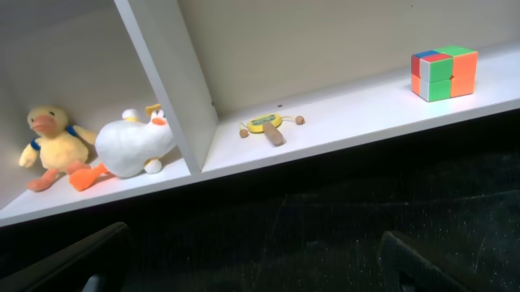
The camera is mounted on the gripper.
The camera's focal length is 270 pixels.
the slingshot toy at pixel [266, 128] sideways distance from gripper: 6 mm to the right
the slingshot toy at pixel [266, 128] depth along approach from the gripper tips: 258 mm
